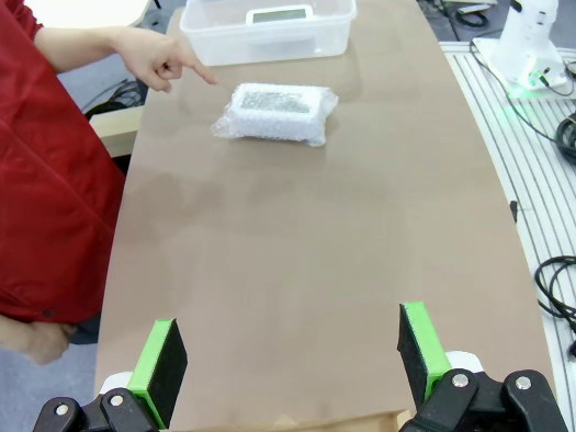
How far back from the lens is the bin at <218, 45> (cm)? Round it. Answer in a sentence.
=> Seen from the camera, the bin at <218, 45> lies at a depth of 69 cm.
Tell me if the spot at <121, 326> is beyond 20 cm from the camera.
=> yes
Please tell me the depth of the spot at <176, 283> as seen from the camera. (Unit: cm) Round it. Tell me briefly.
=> The spot at <176, 283> sits 52 cm from the camera.
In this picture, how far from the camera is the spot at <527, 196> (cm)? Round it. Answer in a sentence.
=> From where the picture was taken, the spot at <527, 196> is about 69 cm away.
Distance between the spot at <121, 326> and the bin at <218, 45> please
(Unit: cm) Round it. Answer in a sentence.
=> The direct distance between the spot at <121, 326> and the bin at <218, 45> works out to 51 cm.
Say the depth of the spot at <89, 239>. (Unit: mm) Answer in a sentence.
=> Looking through the camera, the spot at <89, 239> is about 601 mm away.
